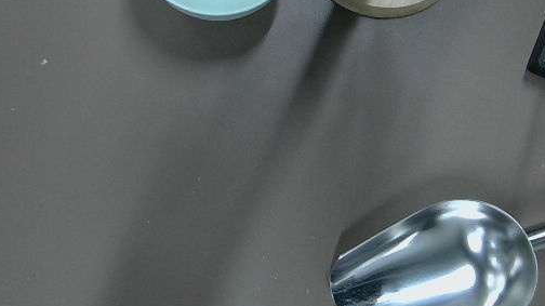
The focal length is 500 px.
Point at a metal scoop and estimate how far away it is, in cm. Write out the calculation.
Location: (450, 271)
Edge pixels: (329, 281), (535, 260)
Span in the image = √((535 − 329)² + (281 − 260)²) = 207 px
True span ≈ 15.0 cm
Distance = focal length × true span ÷ span in the image = 500 × 15.0 ÷ 207 = 36.2 cm
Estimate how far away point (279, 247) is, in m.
0.410
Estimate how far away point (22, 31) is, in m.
0.445
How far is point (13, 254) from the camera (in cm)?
40.8
